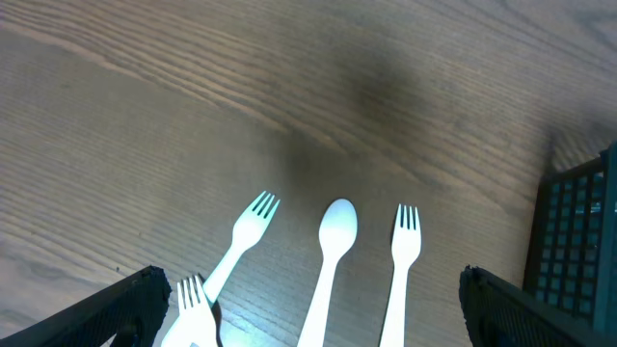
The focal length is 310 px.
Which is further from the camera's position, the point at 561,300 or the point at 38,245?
the point at 38,245

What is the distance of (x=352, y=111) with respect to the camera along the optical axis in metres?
0.317

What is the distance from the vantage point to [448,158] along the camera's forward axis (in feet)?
1.019

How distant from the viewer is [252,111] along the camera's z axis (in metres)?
0.312

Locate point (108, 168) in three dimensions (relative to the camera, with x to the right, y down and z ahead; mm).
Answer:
(-191, -6, 293)

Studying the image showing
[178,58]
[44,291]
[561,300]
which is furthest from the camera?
[178,58]

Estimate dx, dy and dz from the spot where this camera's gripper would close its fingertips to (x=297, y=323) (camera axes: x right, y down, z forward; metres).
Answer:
(-0.011, 0.096, 0.176)

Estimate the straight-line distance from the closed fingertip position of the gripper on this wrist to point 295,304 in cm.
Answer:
19.7

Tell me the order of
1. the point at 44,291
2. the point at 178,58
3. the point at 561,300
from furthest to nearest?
the point at 178,58
the point at 44,291
the point at 561,300

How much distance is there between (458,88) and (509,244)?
16.4 cm

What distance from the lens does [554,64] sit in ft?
1.115

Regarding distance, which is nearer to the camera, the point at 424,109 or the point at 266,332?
the point at 266,332

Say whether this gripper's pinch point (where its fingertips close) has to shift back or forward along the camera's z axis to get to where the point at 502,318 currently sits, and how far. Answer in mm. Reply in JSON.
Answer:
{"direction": "back", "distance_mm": 20}

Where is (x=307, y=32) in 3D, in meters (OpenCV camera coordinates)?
(-0.005, -0.152, 0.334)

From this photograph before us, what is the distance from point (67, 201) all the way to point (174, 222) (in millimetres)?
101

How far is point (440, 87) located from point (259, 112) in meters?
0.189

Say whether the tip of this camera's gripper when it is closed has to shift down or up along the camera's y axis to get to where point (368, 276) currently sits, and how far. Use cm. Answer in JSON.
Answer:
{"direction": "down", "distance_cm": 5.8}

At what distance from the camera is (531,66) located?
0.338 m

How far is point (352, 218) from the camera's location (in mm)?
286

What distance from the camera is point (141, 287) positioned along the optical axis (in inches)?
3.26

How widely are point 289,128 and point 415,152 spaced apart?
0.414 ft

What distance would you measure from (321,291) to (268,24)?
0.906 ft

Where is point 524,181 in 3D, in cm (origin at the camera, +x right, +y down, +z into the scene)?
(21.3, 0.7, 30.9)

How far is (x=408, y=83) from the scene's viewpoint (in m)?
0.326

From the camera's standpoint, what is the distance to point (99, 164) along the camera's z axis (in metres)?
0.293

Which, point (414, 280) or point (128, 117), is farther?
point (128, 117)

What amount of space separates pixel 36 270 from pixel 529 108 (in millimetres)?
498
